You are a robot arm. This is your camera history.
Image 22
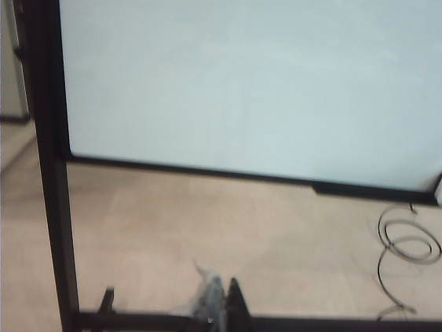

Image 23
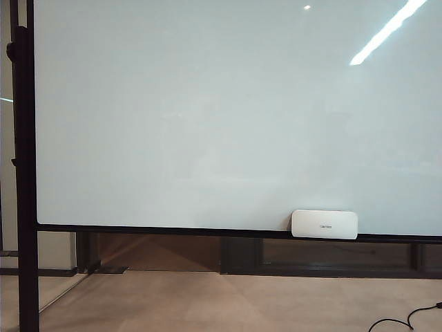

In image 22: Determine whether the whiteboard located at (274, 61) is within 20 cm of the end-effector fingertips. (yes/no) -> no
